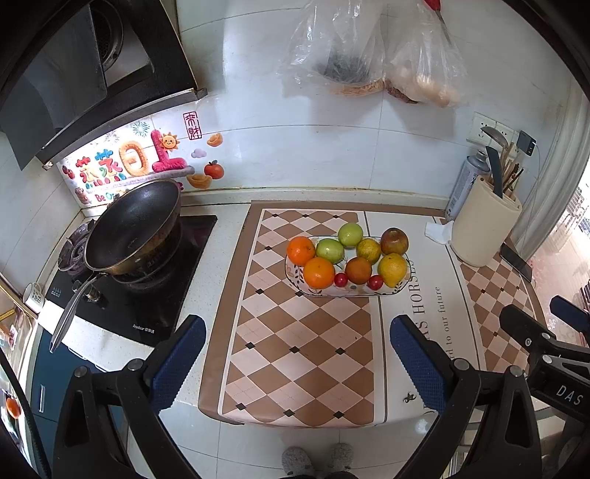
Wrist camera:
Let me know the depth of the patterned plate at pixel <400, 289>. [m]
0.417 m
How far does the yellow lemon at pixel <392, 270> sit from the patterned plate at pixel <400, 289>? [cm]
4.6 cm
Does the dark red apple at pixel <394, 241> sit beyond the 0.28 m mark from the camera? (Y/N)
Y
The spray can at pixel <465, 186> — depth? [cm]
47.1 cm
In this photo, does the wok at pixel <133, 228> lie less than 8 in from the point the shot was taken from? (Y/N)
N
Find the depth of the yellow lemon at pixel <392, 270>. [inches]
16.4 in
